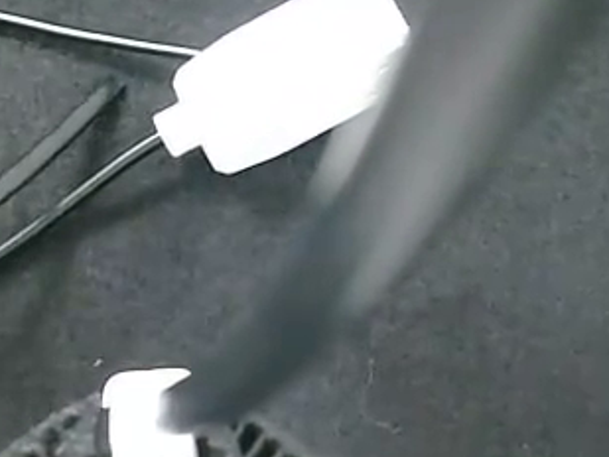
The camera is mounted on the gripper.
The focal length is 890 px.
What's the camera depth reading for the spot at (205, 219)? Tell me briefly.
Roughly 8 inches.
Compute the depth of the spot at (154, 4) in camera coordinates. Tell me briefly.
Looks like 8 inches.
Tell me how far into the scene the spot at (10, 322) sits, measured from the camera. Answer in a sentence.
It's 8 inches away.
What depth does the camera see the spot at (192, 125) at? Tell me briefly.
7 inches, roughly.
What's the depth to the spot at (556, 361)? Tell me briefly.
About 8 inches.
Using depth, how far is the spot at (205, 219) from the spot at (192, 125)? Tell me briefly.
Best guess: 1 inch.
